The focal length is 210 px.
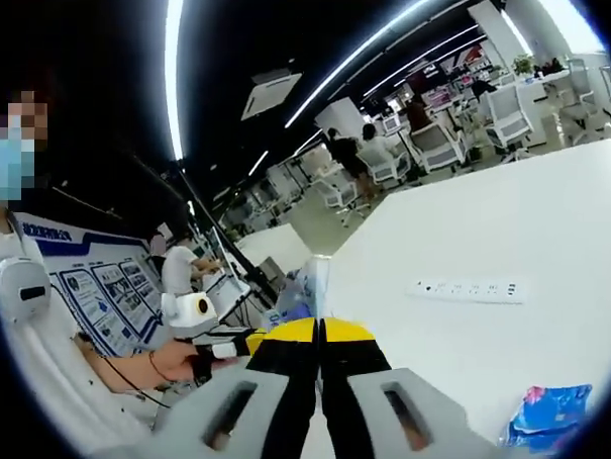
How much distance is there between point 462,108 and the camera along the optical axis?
1942 millimetres

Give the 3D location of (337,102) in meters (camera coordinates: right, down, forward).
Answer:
(0.847, -3.417, 4.986)

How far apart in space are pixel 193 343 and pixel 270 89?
342.8 cm

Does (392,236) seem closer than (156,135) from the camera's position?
Yes

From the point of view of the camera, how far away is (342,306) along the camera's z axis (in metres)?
0.559

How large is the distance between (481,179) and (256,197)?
205.12 inches

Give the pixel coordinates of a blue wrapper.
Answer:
(547,416)

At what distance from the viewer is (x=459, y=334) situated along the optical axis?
0.855 feet

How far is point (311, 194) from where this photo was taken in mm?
5308

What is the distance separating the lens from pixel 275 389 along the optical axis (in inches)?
1.90

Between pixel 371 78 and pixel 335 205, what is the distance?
4.018 metres

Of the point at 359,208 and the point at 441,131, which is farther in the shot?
the point at 359,208

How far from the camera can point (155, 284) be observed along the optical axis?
357.1 centimetres

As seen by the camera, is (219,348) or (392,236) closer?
(219,348)

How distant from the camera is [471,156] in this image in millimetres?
2106

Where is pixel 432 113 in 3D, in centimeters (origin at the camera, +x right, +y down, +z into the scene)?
(181.1, -164.7, 232.3)

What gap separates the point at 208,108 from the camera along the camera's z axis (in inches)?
106.75

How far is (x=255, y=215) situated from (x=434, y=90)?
188.79 inches
